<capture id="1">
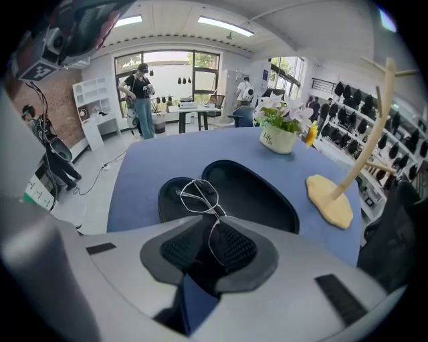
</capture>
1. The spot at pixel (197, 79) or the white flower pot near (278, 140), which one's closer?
the white flower pot near (278, 140)
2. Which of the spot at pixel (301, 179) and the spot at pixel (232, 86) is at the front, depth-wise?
the spot at pixel (301, 179)
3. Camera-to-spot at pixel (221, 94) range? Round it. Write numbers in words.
three hundred eleven centimetres
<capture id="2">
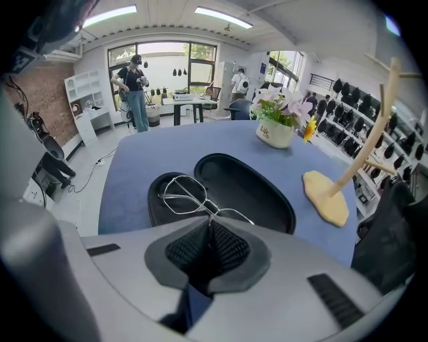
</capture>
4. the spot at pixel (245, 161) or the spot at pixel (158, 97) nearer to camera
the spot at pixel (245, 161)
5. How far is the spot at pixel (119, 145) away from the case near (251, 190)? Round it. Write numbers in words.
thirty-eight centimetres
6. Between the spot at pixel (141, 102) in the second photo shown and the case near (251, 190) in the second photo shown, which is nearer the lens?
the case near (251, 190) in the second photo shown
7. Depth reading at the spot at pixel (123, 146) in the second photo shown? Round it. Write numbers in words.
twenty-four centimetres
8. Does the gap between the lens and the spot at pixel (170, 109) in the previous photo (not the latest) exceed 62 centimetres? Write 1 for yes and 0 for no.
1
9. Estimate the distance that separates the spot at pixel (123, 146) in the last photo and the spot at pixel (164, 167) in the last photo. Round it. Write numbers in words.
nineteen centimetres
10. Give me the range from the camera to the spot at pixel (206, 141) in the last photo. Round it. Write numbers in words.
twenty-nine centimetres
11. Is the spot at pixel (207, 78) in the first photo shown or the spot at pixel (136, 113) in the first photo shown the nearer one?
the spot at pixel (136, 113) in the first photo shown
